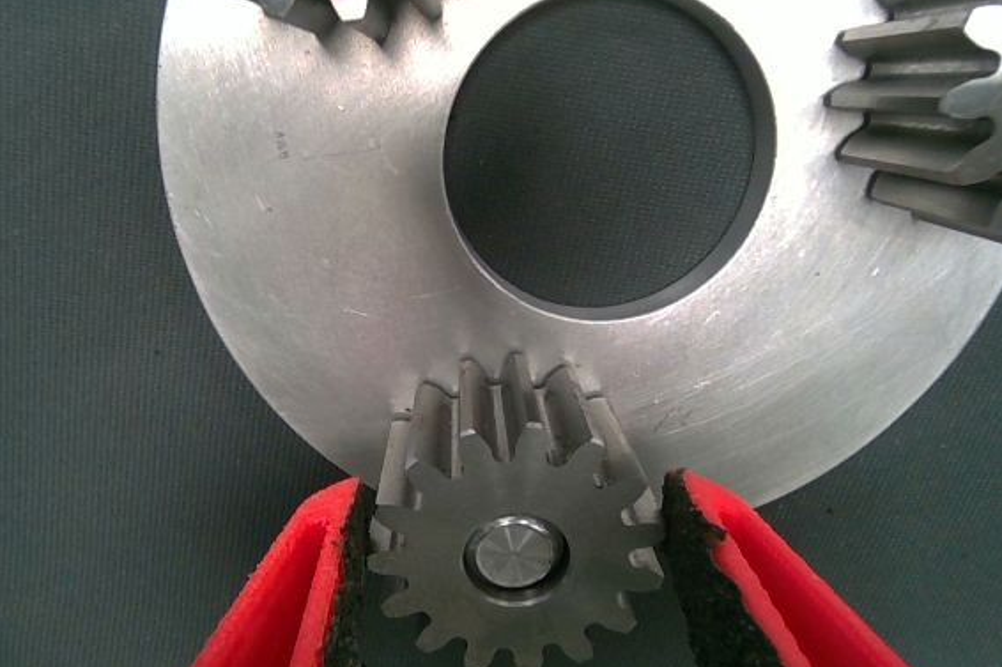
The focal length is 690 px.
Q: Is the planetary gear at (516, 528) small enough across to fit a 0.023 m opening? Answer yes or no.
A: no
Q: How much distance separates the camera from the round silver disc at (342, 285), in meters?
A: roughly 0.110 m
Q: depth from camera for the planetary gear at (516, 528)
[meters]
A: roughly 0.092 m
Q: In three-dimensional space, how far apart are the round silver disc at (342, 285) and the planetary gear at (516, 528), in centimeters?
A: roughly 4.7 cm
